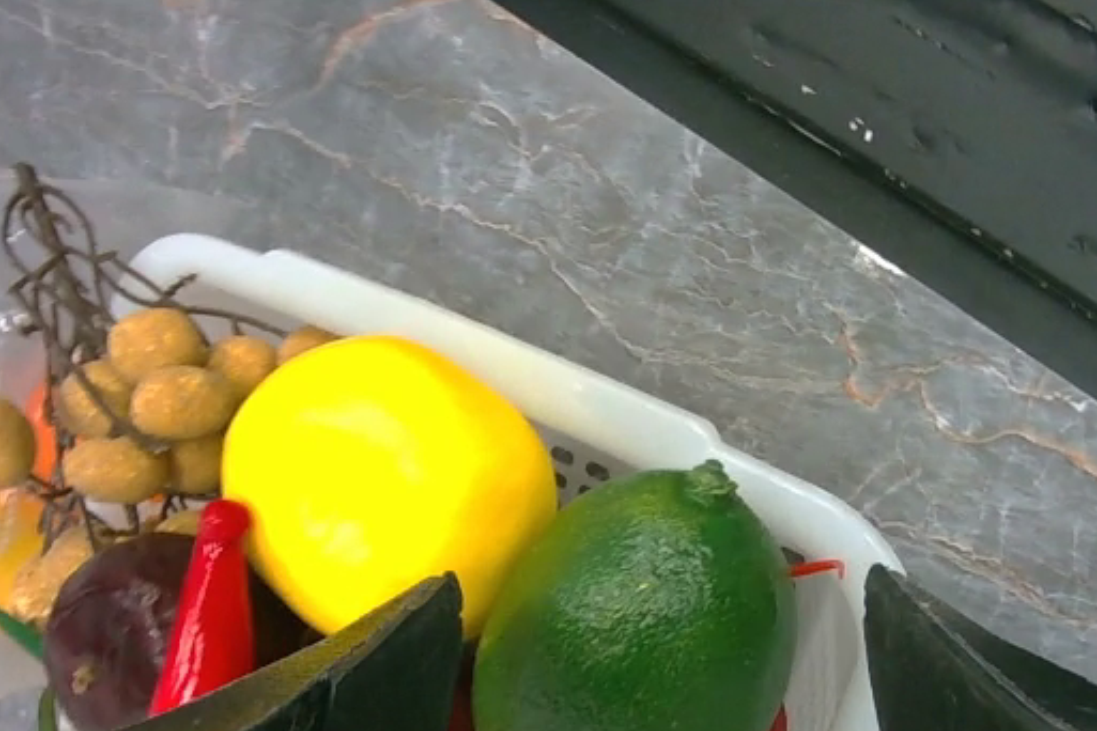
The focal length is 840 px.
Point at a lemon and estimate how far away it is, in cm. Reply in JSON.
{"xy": [383, 475], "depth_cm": 17.5}
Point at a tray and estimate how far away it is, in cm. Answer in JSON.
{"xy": [619, 426], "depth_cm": 19.5}
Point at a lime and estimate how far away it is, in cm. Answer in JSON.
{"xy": [640, 652], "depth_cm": 15.4}
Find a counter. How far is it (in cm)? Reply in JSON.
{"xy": [723, 229], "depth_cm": 28.8}
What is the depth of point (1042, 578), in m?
0.26
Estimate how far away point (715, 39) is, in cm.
27.8
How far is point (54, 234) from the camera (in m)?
0.27
